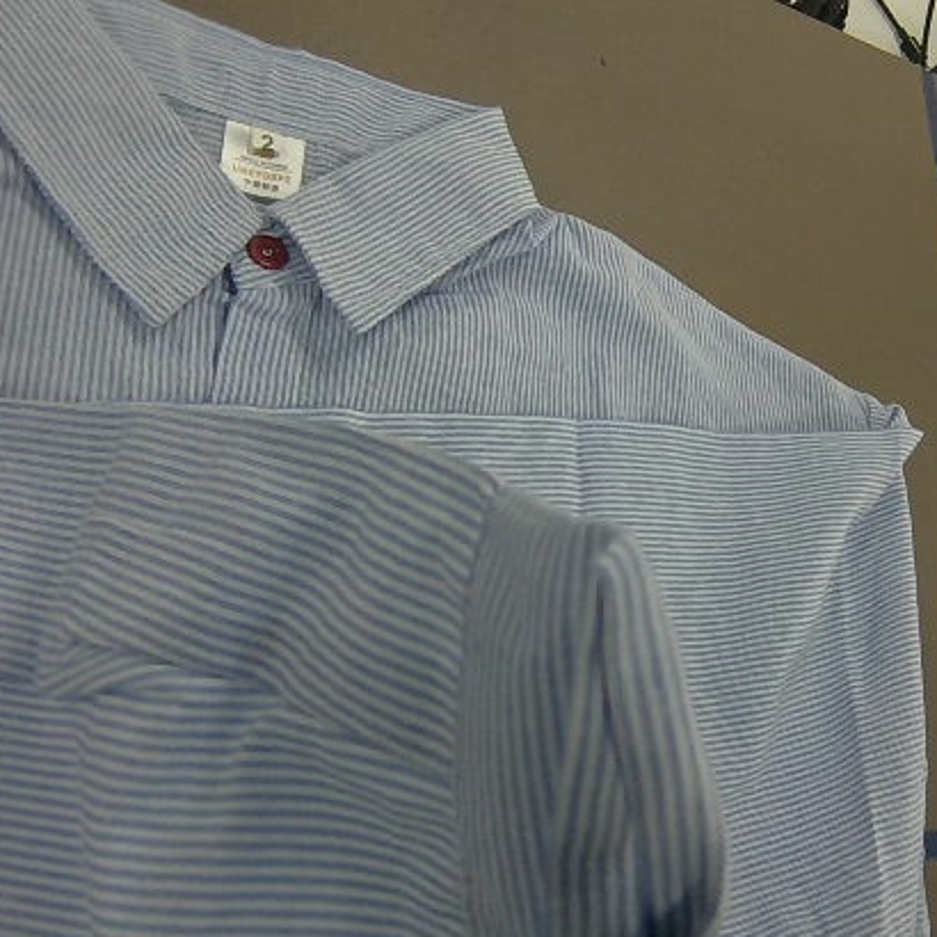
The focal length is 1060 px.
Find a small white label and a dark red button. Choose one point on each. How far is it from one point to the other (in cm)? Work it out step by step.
Small white label: pixel (261, 161), depth ≈ 35.2 cm
Dark red button: pixel (266, 250), depth ≈ 33.9 cm
Gap across the image ≈ 3.2 cm
Depth gap = 35.2 − 33.9 = 1.3 cm
Straight-line distance = √(gap across the image² + depth gap²) = √(3.2² + 1.3²) = 3.5 cm
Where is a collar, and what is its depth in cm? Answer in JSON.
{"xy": [71, 58], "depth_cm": 31.7}
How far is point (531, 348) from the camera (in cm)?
38.7
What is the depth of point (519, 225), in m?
0.39
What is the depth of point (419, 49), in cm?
40.5
